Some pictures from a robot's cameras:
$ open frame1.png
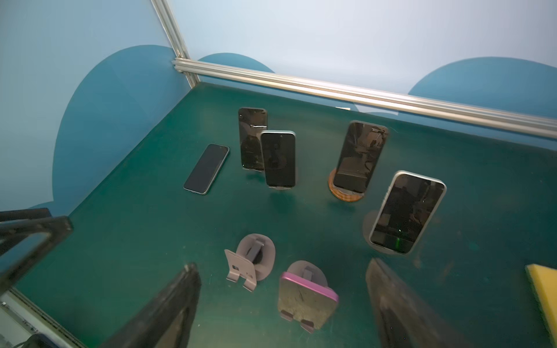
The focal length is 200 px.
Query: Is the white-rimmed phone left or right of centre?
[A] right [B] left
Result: [A] right
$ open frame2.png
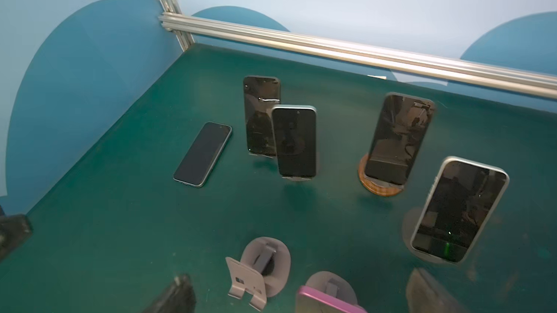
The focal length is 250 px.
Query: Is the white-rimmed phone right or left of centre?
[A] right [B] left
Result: [A] right
